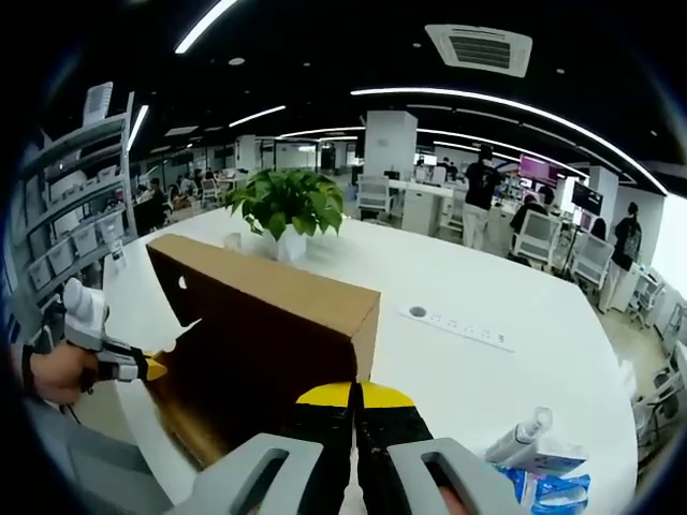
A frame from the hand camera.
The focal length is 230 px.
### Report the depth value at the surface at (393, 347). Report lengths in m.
0.41 meters

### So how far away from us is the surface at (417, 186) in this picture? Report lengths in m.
3.11 meters

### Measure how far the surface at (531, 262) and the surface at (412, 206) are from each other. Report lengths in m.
1.77 meters

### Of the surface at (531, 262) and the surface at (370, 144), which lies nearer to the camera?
The surface at (531, 262)

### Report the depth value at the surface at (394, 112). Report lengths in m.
4.39 meters

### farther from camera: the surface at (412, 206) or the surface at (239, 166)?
The surface at (239, 166)

